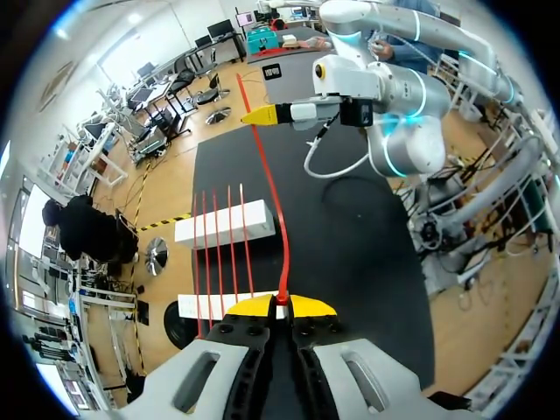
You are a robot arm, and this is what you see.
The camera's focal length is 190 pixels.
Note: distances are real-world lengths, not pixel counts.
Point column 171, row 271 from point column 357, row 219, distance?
The straight-line distance between point column 171, row 271 and point column 357, row 219 is 5.2 ft.
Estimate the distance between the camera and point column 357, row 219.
Relative to the camera, point column 357, row 219 sits at a depth of 1.7 ft.
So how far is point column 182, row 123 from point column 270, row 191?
The distance separating point column 182, row 123 and point column 270, row 191 is roughly 8.5 ft.
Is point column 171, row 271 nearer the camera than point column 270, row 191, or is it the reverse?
Of point column 171, row 271 and point column 270, row 191, the one in front from the camera's view is point column 270, row 191.
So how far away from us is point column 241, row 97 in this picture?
The range from the camera to point column 241, row 97 is 7.4 ft.
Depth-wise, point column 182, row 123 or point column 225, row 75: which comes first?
Comparing point column 182, row 123 and point column 225, row 75, the smaller distance from the camera belongs to point column 182, row 123.
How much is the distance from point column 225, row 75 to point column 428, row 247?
The direct distance between point column 225, row 75 and point column 428, row 247 works out to 13.8 ft.
